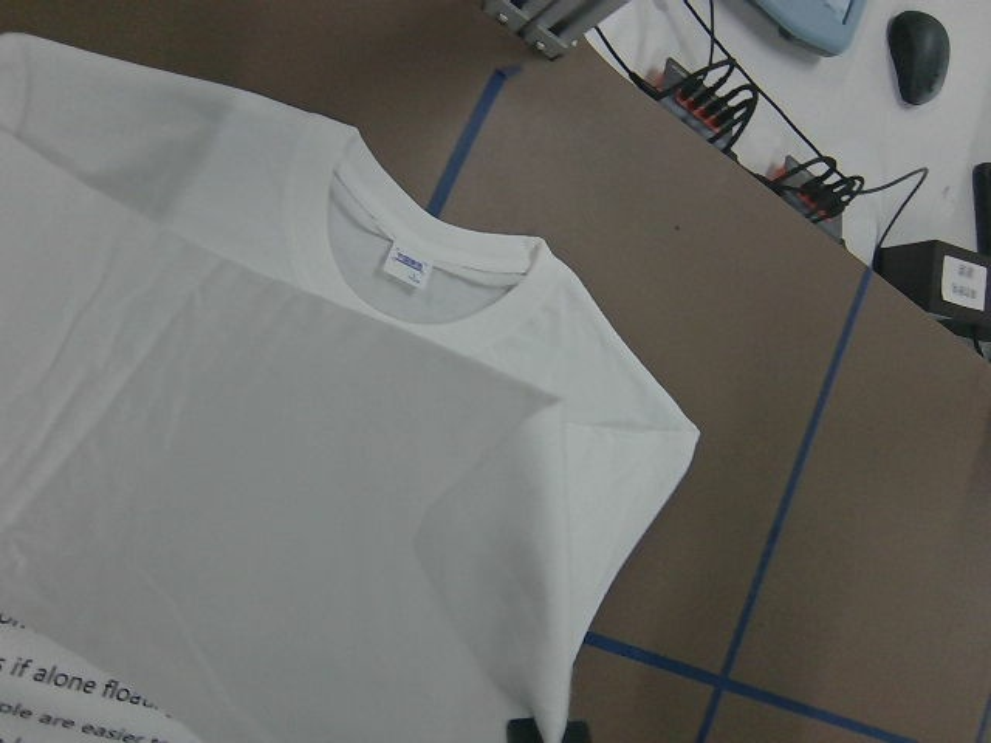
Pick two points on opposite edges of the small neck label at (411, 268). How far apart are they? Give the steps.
Physical size ≈ 2.8 cm
Edge pixels: (388, 257), (428, 277)
Size in the image = sqrt((428 - 388)^2 + (277 - 257)^2) = 45 px
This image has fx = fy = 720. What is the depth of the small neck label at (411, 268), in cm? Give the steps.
Depth = focal length * physical size / size in the image = 720 * 2.8 / 45 = 44.8 cm
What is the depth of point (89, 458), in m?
0.33
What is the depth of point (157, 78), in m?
0.39
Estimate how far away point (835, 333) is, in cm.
68.8
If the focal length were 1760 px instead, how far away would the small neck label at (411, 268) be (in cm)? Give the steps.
Depth = focal length * physical size / size in the image = 1760 * 2.8 / 45 = 109.5 cm
